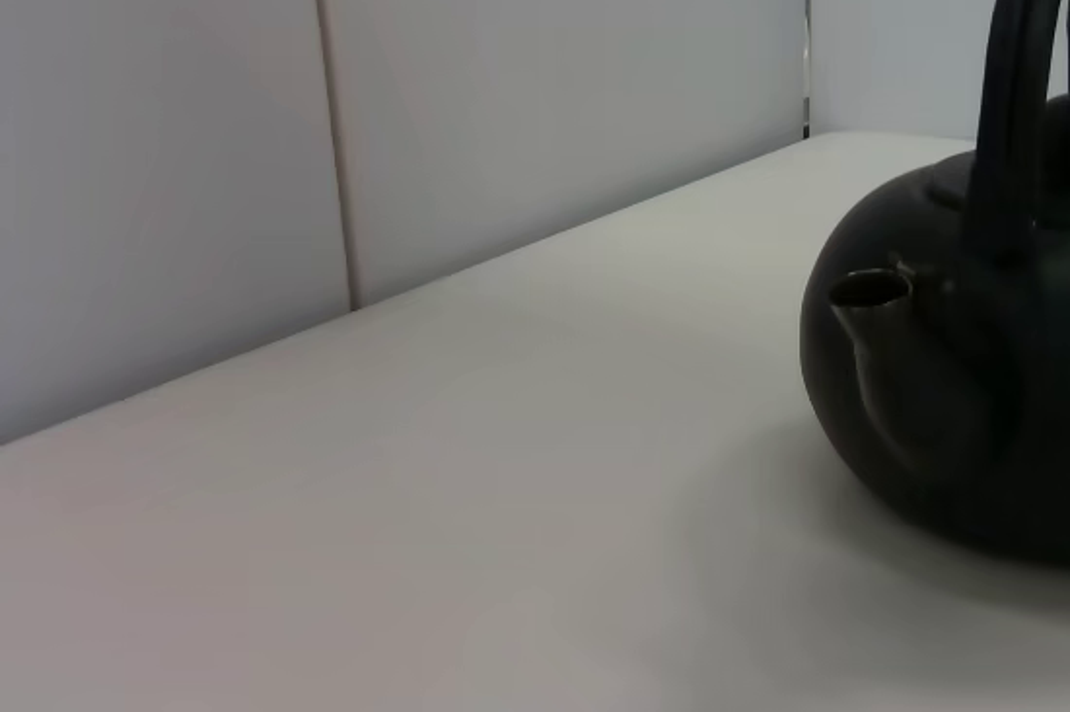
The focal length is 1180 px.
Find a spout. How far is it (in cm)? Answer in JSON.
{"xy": [927, 405], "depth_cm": 25.7}
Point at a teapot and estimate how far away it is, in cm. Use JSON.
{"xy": [1022, 318], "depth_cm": 26.4}
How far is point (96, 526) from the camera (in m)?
0.337
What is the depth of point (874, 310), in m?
0.233
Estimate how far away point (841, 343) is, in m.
0.301
